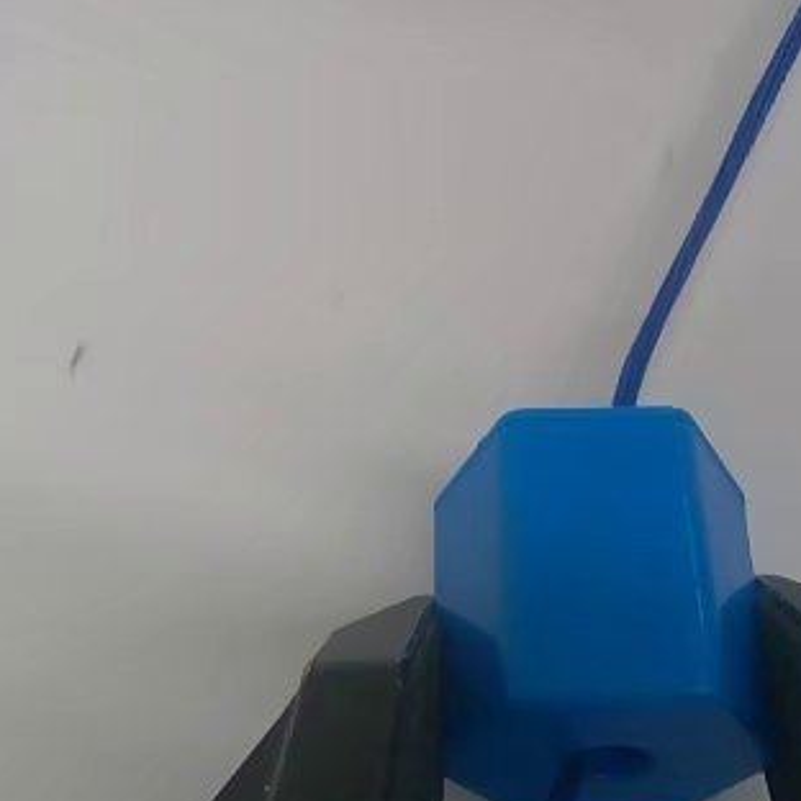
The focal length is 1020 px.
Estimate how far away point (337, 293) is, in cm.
12.7
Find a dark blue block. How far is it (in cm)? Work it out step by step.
Position in the image: (591, 530)
Endpoints: (446, 621), (751, 602)
Span in the image = sqrt((751 - 446)^2 + (621 - 602)^2) = 306 px
Actual span: about 2.8 cm
Depth = focal length * actual span / span in the image = 1020 * 2.8 / 306 = 9.3 cm
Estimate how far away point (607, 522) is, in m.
0.09
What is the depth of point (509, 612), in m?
0.09
